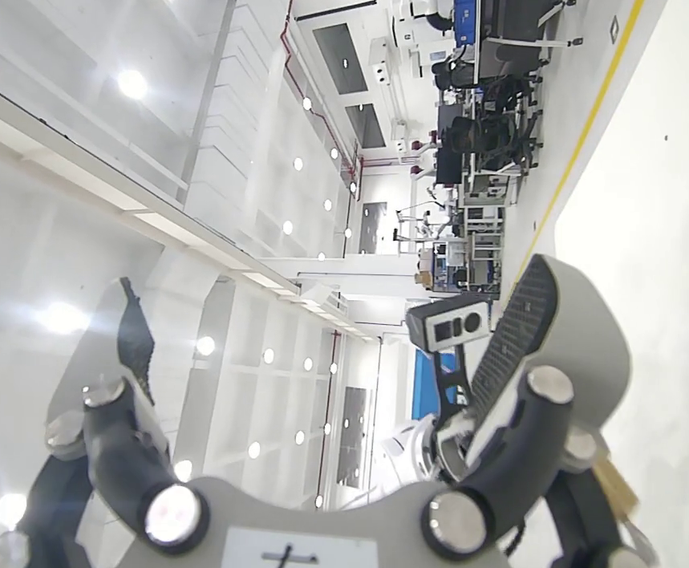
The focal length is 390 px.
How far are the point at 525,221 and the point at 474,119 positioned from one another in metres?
1.412

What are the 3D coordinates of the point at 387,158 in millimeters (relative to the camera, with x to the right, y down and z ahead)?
(806, -2218, 6767)

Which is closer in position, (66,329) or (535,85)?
(66,329)

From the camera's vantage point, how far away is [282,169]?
5.740 m

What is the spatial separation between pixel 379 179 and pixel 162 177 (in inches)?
155.51

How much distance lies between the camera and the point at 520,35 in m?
3.047

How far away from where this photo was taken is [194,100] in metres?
4.351

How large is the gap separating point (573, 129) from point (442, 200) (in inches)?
125.31

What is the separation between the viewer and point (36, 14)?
8.955ft

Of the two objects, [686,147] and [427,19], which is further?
[427,19]

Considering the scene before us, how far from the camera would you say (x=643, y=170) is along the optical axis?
39.4cm

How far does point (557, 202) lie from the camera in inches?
146.54

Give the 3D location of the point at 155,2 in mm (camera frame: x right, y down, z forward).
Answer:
(-2070, -3149, 3768)

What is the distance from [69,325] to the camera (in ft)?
10.650

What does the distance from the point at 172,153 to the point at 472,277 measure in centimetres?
475.4

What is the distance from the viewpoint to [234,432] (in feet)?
16.033

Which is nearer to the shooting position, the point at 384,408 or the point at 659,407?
the point at 659,407

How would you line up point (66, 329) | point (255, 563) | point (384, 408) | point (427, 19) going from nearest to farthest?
point (255, 563)
point (66, 329)
point (427, 19)
point (384, 408)

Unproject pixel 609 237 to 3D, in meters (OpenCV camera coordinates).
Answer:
(0.324, -0.058, 0.492)

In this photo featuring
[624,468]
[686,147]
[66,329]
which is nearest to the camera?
[686,147]

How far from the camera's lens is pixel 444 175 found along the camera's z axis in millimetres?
5228

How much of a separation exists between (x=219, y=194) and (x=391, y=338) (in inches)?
152.25

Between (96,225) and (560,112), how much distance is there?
14.524 ft
